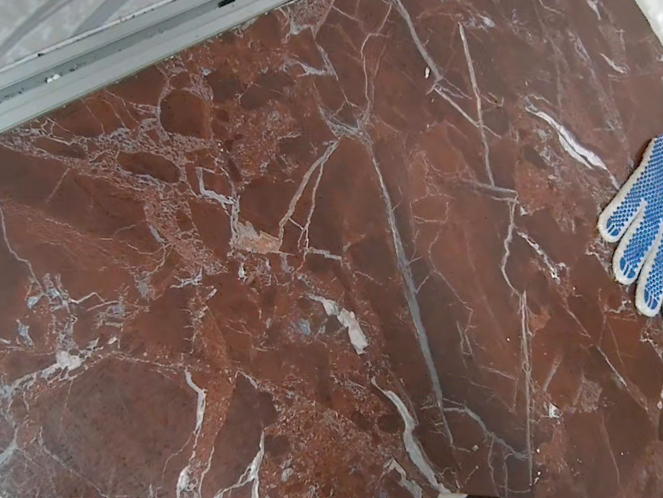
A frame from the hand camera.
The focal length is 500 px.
Find out if pixel (230,388) is farther than 0.19 meters from the camera
Write 1 for yes and 0 for no. 1
Kindly provide the distance between pixel (652,495) and pixel (230,388). Tell me briefly. They're about 0.372 meters apart.
Give the depth of pixel (282,369) relative to the camera. Tell me briefly. 0.338 meters from the camera.
At what distance from the camera does pixel (568,355) appear? Tell me briefly. 0.427 meters, roughly.
camera-to-pixel (652,495) minus camera-to-pixel (291,193)? Tell me briefly. Approximately 0.067 meters.
How much distance lies between pixel (72,292) and pixel (282,369), point to point? Tell me briefly. About 0.139 meters apart.
